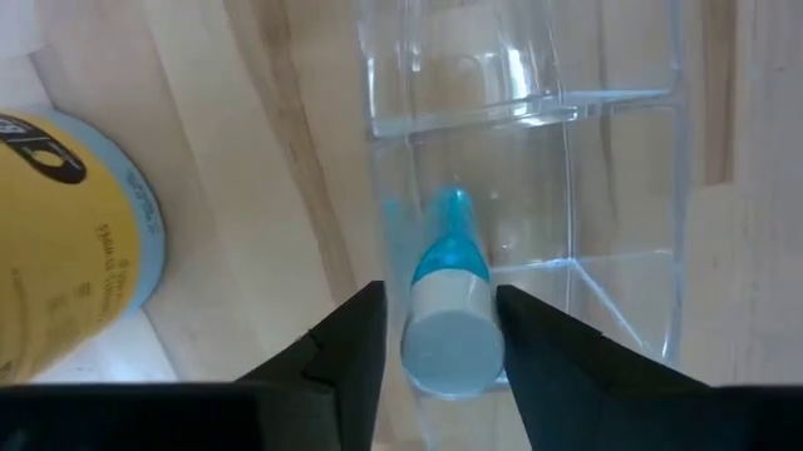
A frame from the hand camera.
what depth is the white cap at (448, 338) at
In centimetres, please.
8.1 cm
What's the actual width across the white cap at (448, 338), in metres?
0.019 m
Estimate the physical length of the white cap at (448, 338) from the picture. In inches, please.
1.1 in
